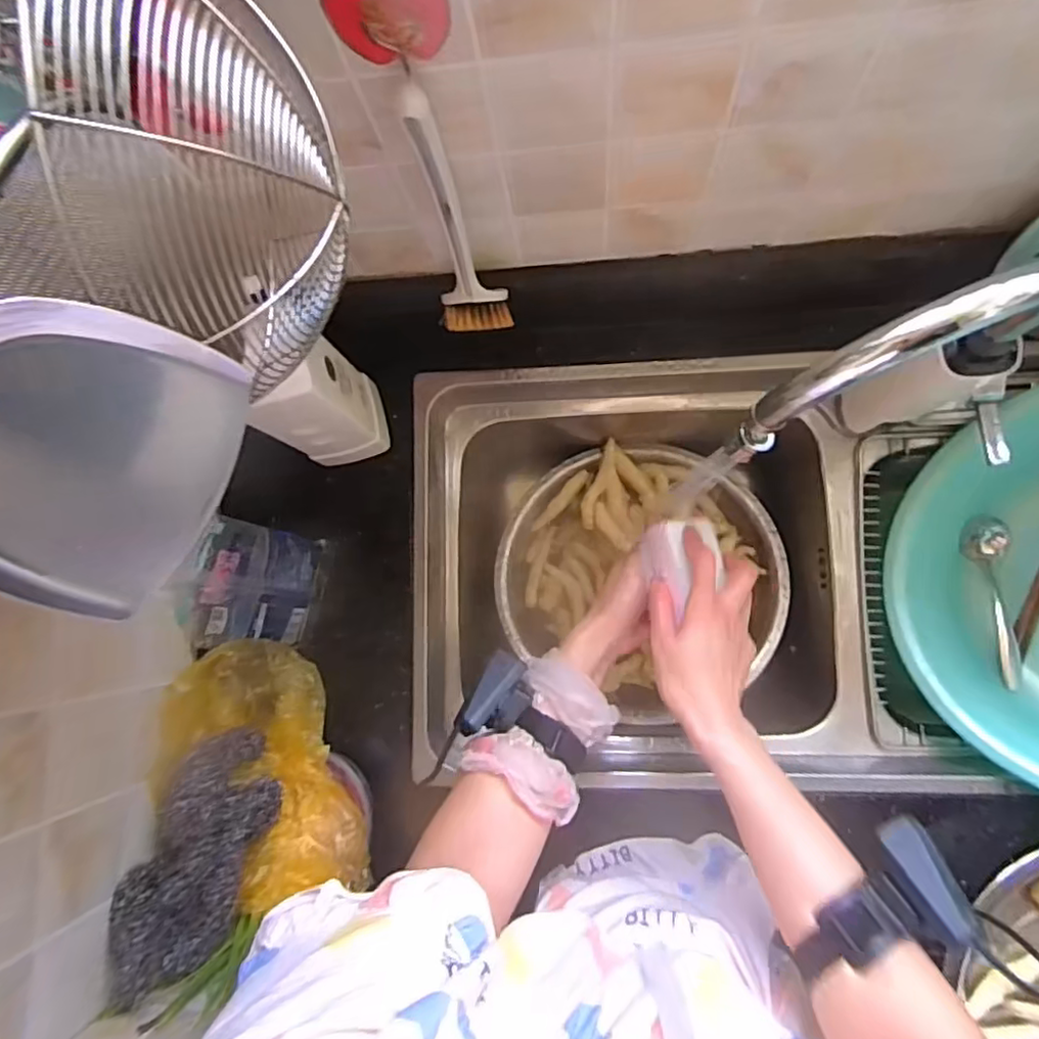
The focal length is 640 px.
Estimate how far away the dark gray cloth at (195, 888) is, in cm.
50.3
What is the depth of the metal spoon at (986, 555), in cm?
67.6
